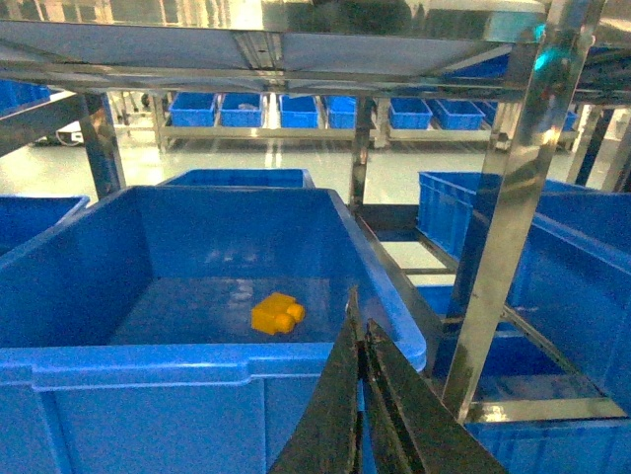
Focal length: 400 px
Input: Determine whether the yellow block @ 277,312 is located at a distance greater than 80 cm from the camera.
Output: No.
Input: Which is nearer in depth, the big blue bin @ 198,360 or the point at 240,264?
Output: big blue bin @ 198,360
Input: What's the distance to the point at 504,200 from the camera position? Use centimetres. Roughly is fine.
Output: 33
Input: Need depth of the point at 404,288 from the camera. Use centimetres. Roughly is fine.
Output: 64
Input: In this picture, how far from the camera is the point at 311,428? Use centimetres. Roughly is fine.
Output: 7
